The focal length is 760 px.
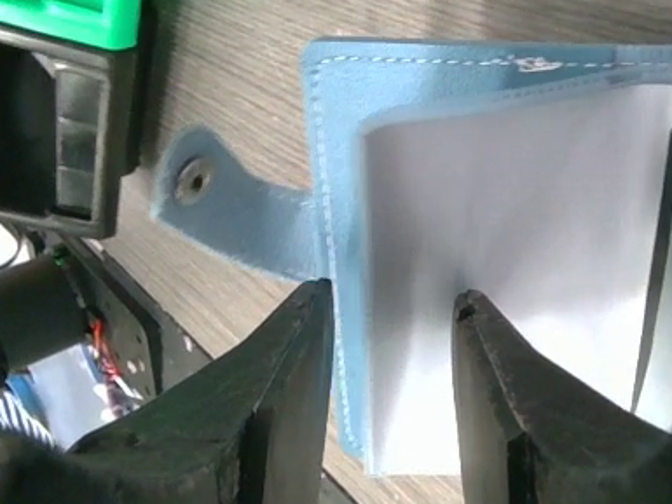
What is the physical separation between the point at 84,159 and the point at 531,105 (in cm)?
24.1

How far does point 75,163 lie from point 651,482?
32.2cm

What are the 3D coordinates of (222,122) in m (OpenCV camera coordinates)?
(-0.043, -0.050, 0.293)

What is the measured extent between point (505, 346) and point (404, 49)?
0.061 metres

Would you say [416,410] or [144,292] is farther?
[144,292]

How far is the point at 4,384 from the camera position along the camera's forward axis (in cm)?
46.2

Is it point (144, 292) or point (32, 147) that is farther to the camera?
point (144, 292)

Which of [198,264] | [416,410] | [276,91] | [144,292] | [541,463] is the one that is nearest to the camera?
[541,463]

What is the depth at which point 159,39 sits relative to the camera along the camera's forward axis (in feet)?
1.019

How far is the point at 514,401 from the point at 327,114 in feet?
0.253

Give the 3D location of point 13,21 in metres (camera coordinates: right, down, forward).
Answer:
(-0.109, -0.079, 0.263)

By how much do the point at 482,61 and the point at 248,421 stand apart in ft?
0.269

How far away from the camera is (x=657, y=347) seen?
142mm

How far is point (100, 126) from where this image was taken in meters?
0.305

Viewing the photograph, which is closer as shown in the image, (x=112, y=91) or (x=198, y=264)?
(x=112, y=91)

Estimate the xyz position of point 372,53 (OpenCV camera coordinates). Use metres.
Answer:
(0.007, -0.037, 0.140)

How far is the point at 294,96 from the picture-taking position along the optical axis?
0.246 meters

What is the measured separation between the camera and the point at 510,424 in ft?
0.259

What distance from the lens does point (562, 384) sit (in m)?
0.092

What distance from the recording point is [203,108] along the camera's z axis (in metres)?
0.302

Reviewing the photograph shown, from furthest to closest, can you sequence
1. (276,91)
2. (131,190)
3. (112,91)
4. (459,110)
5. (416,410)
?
(131,190) → (112,91) → (276,91) → (416,410) → (459,110)

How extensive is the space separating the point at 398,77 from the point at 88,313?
1.320 feet

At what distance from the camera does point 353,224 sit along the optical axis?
148mm
